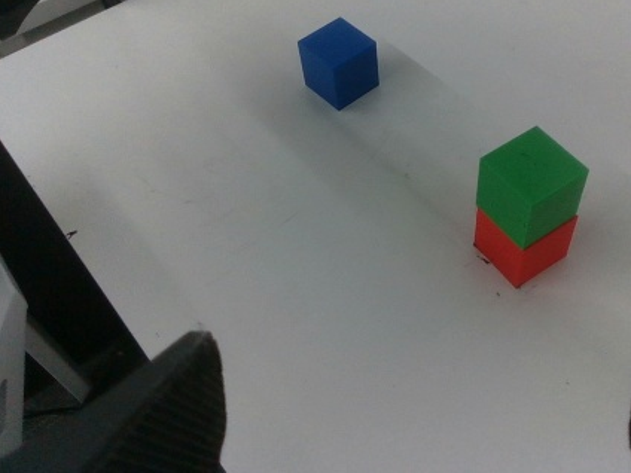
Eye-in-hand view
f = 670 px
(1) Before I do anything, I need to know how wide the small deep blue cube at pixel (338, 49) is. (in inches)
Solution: The small deep blue cube at pixel (338, 49) is roughly 2.9 in across.
